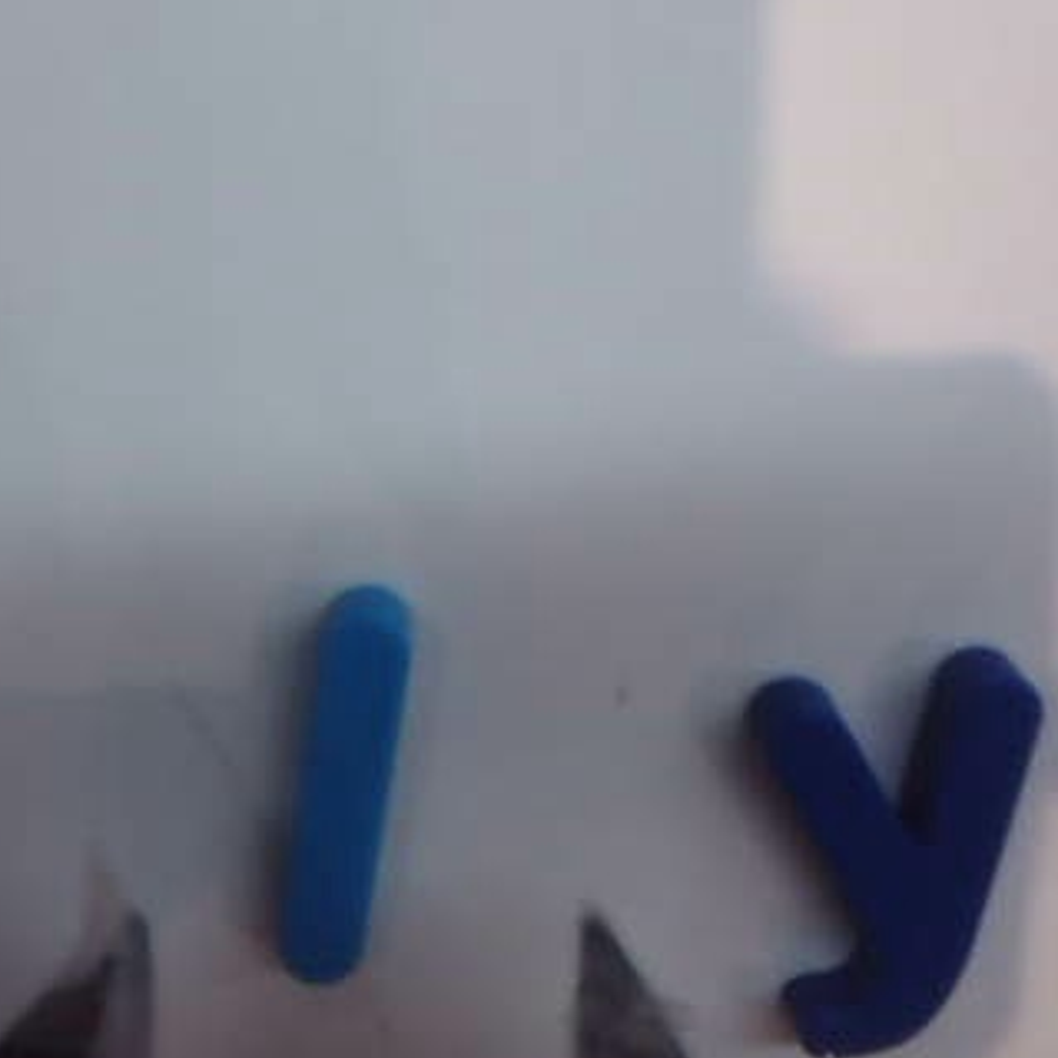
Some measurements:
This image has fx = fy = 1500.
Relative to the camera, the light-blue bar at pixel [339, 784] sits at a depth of 12.1 centimeters.
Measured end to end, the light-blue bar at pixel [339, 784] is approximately 3.4 centimeters.
